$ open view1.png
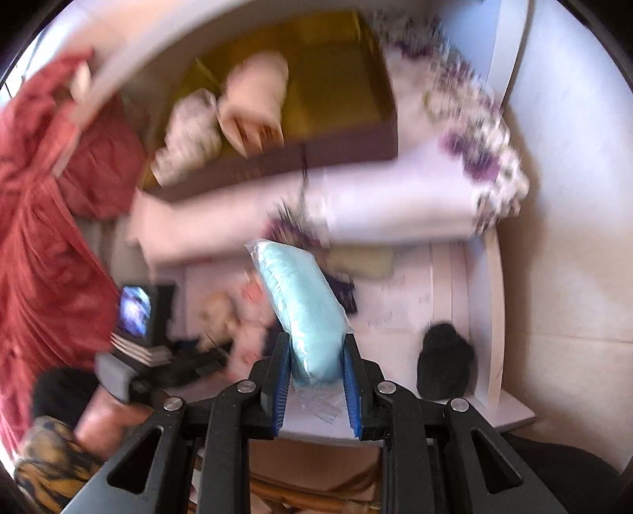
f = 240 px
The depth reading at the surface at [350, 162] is 18.8 centimeters.
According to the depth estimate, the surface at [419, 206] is 17.1 centimeters from the camera.
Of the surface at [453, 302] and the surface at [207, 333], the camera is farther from the surface at [207, 333].
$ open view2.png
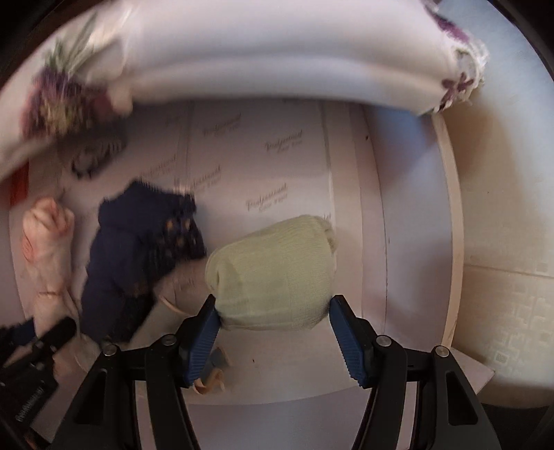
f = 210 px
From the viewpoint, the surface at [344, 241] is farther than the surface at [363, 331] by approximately 10.4 centimeters.
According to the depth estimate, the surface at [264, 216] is 16.9 centimeters from the camera.
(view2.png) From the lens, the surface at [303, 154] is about 17.2 centimeters away.
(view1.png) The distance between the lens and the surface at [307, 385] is 10.9 centimeters.
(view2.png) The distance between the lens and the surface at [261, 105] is 16.8 centimeters.
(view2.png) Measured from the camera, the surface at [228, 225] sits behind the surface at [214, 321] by 7.7 centimeters.
